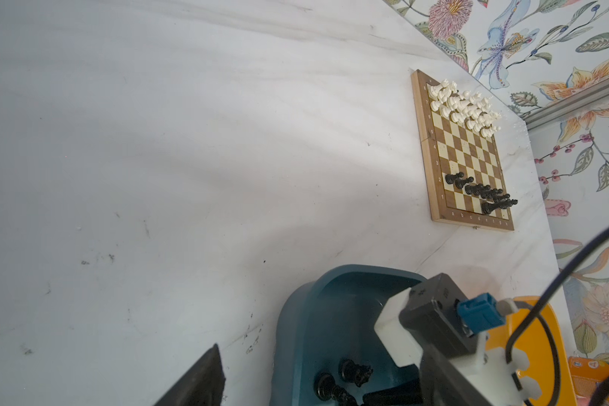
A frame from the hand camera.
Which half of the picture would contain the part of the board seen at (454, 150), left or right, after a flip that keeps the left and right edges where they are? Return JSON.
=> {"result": "right"}
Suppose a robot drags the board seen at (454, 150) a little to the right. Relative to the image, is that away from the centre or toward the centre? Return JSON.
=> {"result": "away from the centre"}
